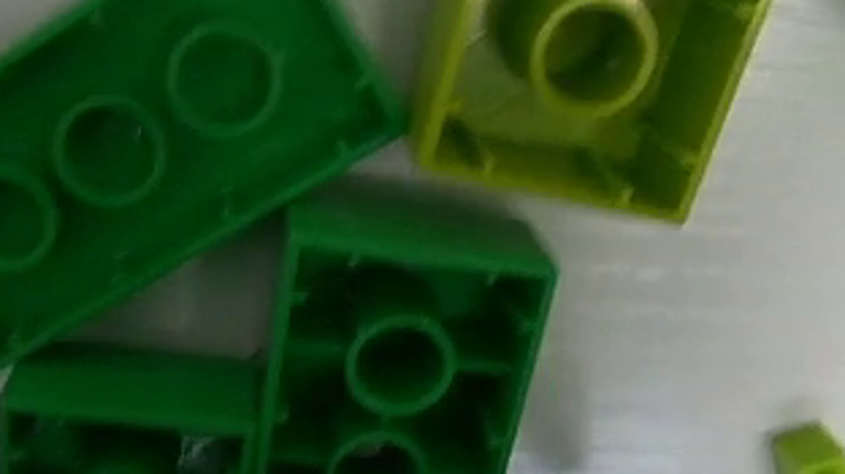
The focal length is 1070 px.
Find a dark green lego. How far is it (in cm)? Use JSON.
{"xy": [209, 85], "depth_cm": 12.6}
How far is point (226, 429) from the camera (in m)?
0.133
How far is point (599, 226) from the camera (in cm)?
14.5
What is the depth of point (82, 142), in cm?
13.0
